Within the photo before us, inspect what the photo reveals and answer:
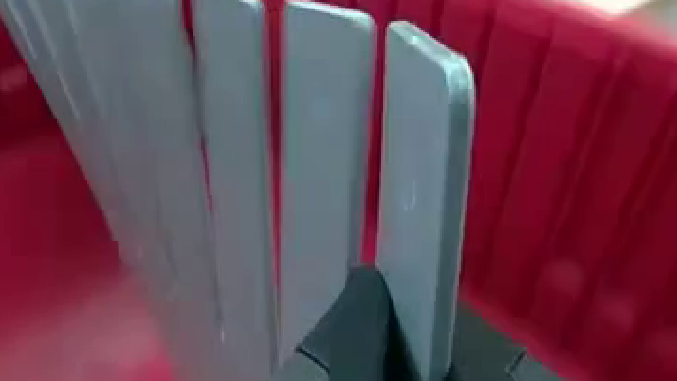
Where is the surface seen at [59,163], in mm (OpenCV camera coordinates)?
(-225, -21, 493)

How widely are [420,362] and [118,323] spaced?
1.070 ft

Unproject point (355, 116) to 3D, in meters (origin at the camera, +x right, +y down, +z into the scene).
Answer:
(0.003, -0.014, 0.118)

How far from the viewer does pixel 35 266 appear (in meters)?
0.41

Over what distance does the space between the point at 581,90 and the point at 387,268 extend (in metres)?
0.21

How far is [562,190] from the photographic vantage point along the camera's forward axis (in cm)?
30.5

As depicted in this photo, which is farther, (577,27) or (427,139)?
(577,27)

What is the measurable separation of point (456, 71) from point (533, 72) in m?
0.24

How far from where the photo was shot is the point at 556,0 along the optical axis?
0.894 ft

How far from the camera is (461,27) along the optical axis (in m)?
0.31

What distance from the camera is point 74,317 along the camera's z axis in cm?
37.3

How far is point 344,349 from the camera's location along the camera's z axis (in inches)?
2.95

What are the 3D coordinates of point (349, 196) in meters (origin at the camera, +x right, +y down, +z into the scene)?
(0.002, 0.001, 0.126)

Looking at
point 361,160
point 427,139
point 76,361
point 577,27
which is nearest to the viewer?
point 427,139

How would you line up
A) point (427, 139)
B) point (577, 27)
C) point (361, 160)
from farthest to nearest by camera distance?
point (577, 27) > point (361, 160) > point (427, 139)

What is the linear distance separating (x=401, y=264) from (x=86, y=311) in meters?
0.34

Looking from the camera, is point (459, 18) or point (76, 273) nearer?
point (459, 18)

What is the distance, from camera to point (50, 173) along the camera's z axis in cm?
48.3

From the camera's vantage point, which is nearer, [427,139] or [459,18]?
[427,139]

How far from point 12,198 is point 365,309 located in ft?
1.46

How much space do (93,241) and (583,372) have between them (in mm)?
324

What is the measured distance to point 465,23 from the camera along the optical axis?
0.31 m

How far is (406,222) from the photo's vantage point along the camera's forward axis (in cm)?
8.8
